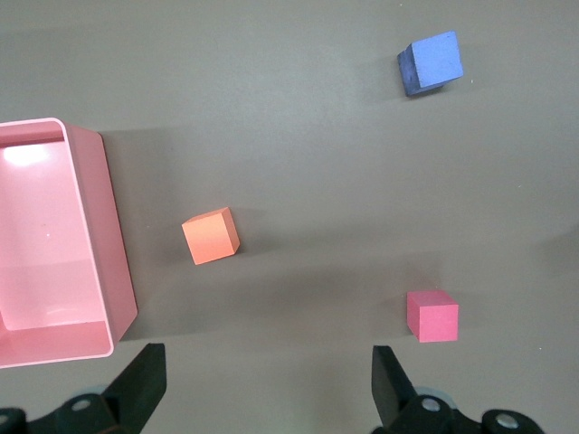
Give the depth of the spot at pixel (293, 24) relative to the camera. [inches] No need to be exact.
20in
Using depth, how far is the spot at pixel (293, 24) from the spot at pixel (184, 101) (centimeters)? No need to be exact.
19cm
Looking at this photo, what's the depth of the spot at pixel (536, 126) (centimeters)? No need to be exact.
53cm
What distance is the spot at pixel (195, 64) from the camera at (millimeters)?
510mm
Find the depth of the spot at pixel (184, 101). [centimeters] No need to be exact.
52cm
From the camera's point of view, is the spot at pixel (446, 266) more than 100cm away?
No
